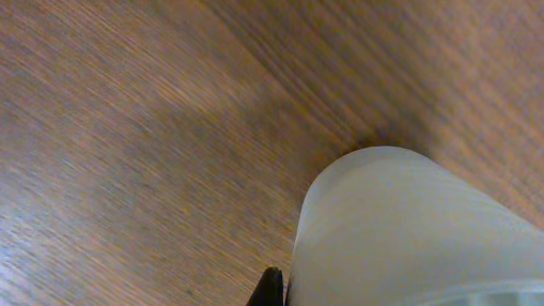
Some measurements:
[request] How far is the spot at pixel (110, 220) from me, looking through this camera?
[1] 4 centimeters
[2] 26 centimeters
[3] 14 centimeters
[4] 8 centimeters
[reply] 3
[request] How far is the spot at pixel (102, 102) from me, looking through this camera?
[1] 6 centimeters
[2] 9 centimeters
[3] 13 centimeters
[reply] 3
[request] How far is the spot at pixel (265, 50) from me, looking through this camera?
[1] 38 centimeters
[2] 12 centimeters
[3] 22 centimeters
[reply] 2
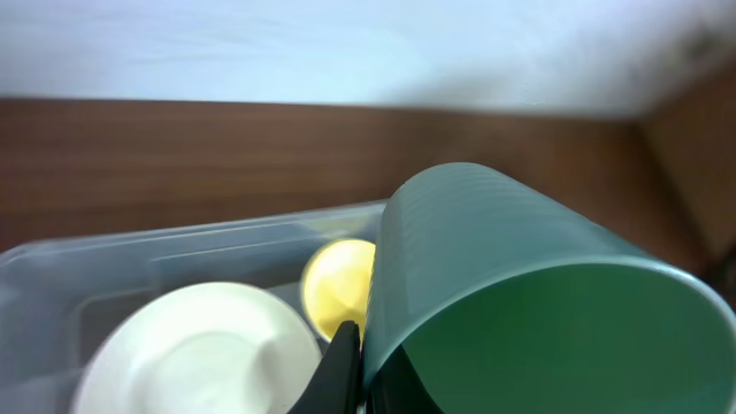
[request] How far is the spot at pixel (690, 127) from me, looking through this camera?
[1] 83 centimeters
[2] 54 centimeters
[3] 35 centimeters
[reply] 1
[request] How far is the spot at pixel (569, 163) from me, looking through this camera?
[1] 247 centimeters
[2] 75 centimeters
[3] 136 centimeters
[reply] 2
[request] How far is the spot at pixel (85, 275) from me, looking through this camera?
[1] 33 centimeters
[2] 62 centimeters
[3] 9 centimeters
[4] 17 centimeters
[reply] 1
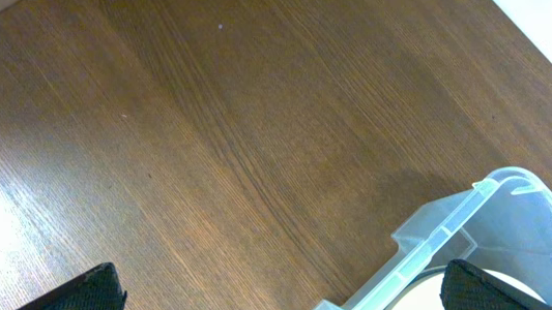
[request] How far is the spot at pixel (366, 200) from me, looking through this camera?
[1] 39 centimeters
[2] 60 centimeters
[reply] 1
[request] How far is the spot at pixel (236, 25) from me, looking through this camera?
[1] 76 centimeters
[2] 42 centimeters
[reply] 2
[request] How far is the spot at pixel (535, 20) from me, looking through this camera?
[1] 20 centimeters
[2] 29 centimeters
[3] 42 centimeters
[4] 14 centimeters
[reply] 3
